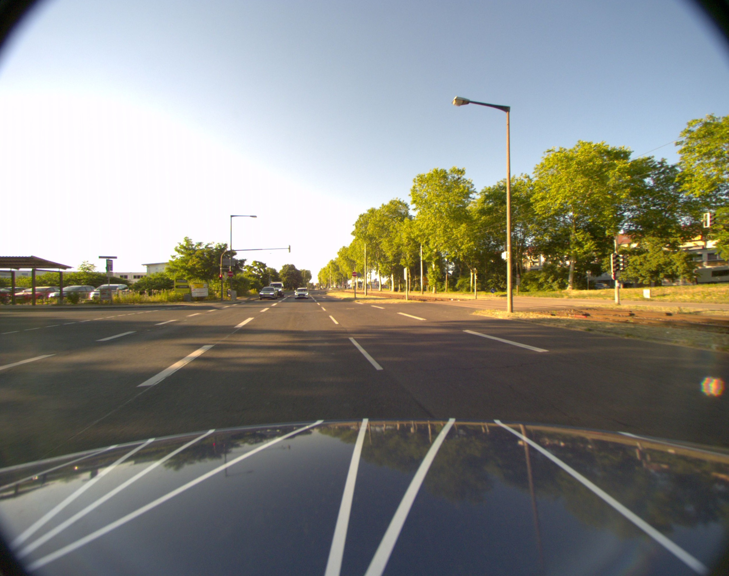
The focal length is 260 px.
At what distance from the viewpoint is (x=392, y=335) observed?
8.58 m

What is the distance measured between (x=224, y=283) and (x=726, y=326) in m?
39.5

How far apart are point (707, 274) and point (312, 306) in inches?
1979

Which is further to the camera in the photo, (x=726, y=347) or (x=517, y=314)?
(x=517, y=314)

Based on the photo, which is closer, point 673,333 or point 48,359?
point 48,359

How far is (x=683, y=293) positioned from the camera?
23.6 metres

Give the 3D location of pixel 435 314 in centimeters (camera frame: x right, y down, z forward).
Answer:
(391, 133, 1444)

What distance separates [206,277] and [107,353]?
25458 mm

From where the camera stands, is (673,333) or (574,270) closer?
(673,333)

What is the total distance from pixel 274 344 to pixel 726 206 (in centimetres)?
4701

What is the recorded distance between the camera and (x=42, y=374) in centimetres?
518

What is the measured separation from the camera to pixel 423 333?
8792mm

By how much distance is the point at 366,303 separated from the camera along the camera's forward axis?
25.0 m

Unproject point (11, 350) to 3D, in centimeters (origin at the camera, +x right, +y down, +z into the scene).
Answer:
(-975, 165, 704)

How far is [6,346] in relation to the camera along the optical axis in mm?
7651

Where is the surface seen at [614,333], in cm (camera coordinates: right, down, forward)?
(741, 127, 763)

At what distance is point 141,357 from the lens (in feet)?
20.6

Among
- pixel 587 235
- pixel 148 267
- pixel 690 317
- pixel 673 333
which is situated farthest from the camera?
pixel 148 267

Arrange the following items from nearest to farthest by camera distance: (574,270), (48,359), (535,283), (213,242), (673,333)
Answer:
(48,359), (673,333), (213,242), (574,270), (535,283)

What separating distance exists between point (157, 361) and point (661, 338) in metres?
12.7

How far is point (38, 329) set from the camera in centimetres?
1030

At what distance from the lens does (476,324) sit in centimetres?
1060

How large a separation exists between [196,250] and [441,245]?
3318 centimetres
